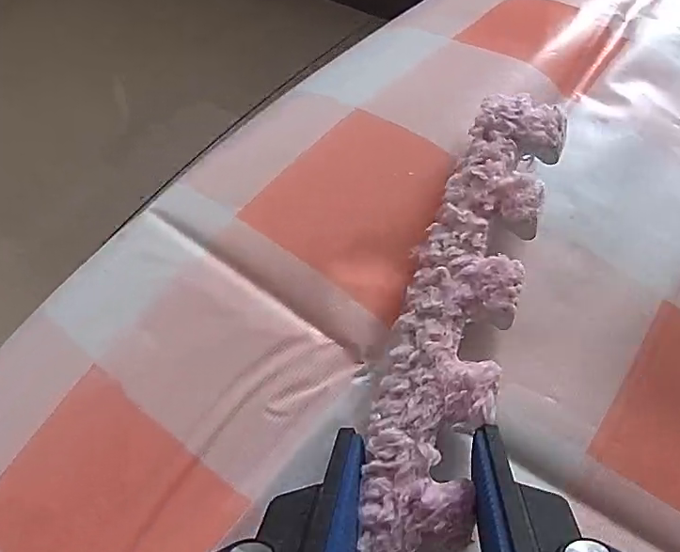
- depth at the spot at (186, 343): 143 mm
- farther item, the spot at (79, 361) vs the spot at (481, 462): the spot at (79, 361)
- the spot at (615, 291) camera depth: 148 mm
- camera-to-spot at (548, 358) distance: 138 mm
- estimated 3D distance, the spot at (548, 358) to the spot at (79, 361): 122 mm
- camera depth of the spot at (584, 106): 186 mm
